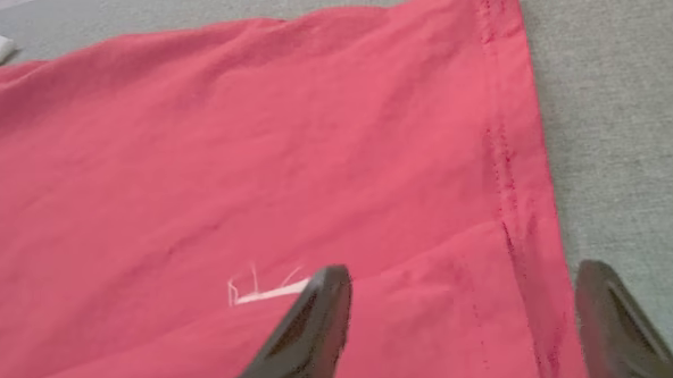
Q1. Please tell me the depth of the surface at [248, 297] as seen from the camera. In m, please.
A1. About 0.172 m

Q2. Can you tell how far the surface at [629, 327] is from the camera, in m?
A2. About 0.079 m

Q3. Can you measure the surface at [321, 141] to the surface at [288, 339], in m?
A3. About 0.120 m

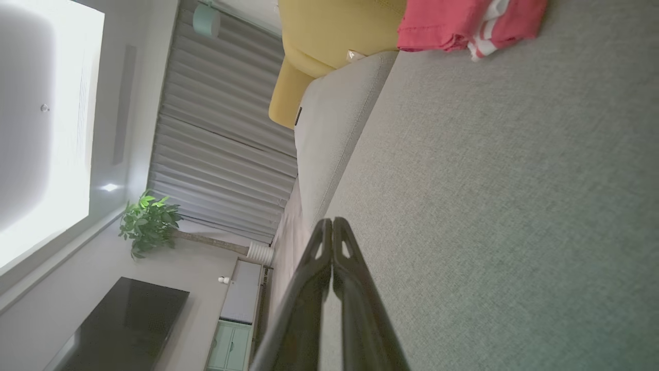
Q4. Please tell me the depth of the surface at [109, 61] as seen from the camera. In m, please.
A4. About 2.603 m

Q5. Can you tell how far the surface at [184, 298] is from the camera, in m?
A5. About 2.724 m

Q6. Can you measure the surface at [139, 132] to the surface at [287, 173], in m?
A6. About 2.124 m

